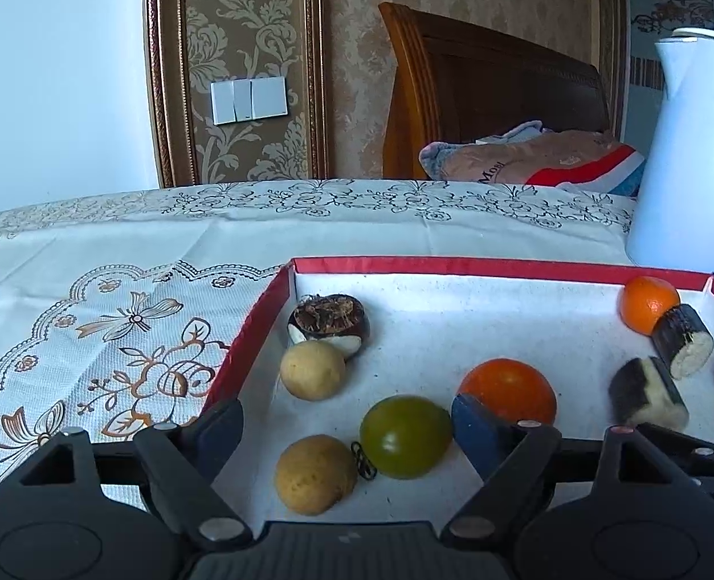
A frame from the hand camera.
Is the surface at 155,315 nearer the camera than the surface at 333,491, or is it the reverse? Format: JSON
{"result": "surface at 333,491"}

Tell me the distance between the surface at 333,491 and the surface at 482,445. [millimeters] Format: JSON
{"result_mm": 56}

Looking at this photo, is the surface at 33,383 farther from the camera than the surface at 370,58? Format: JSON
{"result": false}

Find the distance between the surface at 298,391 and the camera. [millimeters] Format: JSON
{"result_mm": 187}

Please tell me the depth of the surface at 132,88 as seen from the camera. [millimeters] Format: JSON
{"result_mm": 672}

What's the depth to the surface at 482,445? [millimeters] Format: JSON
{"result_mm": 109}

